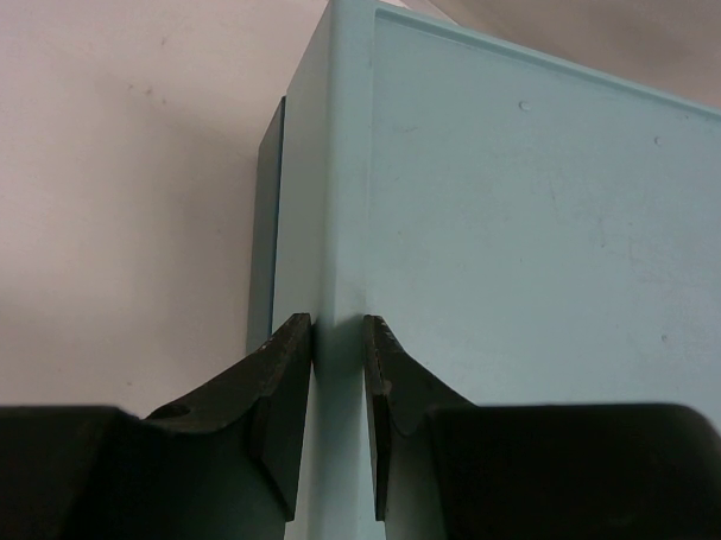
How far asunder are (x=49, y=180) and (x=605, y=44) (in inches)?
15.79

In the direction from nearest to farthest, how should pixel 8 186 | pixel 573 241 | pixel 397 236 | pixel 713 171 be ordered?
pixel 397 236 < pixel 573 241 < pixel 713 171 < pixel 8 186

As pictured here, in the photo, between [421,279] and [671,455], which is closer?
[671,455]

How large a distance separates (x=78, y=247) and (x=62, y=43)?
0.12 metres

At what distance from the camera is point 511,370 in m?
0.17

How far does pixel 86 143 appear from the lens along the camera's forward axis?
27.4cm

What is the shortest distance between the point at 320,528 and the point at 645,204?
0.20 m

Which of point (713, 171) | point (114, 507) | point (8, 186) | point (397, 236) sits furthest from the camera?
point (8, 186)

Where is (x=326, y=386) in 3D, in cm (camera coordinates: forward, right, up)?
(14.2, -1.1, -3.6)

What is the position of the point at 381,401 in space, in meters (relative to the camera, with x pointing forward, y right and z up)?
(0.081, 0.004, -0.023)

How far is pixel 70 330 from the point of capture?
0.26 metres

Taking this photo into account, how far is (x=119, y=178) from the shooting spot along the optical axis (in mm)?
278

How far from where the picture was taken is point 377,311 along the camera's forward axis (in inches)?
6.32

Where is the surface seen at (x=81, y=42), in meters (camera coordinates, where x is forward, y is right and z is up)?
(0.279, -0.168, 0.137)

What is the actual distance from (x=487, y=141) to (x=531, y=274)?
0.185 feet

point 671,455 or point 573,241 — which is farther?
point 573,241

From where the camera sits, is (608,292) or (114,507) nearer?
(114,507)

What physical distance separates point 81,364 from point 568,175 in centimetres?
27.1

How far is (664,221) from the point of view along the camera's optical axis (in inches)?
8.50

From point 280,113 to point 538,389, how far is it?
18.1 centimetres

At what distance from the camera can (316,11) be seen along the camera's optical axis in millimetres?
339

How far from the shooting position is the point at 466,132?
185 mm

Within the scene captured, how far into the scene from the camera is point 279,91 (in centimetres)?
32.1
